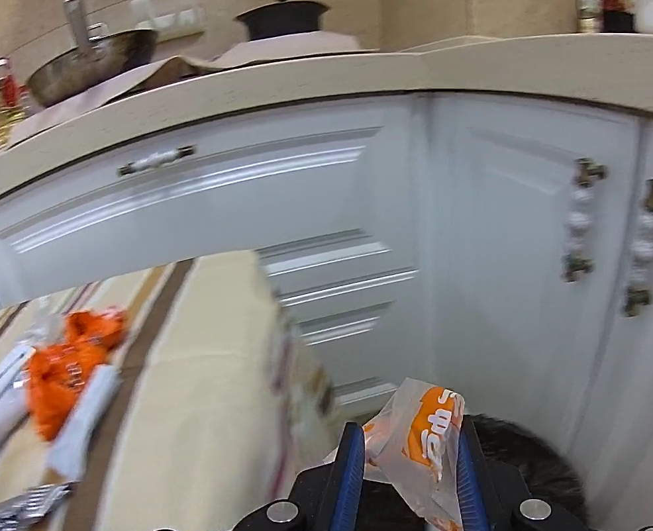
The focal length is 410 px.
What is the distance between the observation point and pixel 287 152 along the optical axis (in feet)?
1.95

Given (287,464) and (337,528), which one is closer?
(337,528)

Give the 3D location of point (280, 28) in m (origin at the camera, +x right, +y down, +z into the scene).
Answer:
(-0.115, -0.483, 0.726)

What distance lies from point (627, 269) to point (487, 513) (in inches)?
12.32

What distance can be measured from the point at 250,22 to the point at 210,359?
744mm

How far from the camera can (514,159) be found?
421 millimetres

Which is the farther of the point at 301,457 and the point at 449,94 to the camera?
the point at 449,94

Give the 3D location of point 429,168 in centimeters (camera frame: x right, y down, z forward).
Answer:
(16.3, -16.3, 64.2)

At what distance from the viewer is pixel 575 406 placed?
371mm

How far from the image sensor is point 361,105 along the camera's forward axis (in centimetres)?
58.1

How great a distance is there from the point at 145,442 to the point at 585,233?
1.208 ft

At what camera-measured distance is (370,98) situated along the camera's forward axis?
0.58m

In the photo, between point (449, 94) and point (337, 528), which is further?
point (449, 94)

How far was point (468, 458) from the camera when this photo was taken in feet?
0.28

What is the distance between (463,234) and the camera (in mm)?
587

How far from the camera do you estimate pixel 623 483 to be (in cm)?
29.0

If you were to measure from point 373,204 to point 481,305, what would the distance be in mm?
234

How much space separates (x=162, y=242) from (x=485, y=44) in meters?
0.51

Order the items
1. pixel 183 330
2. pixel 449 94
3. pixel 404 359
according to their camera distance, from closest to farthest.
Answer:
pixel 183 330 → pixel 449 94 → pixel 404 359

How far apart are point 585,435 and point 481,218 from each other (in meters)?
0.31

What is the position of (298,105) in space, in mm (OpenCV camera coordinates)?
(-48, -233, 562)

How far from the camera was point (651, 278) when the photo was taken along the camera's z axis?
0.828ft

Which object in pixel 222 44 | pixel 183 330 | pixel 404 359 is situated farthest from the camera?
pixel 222 44
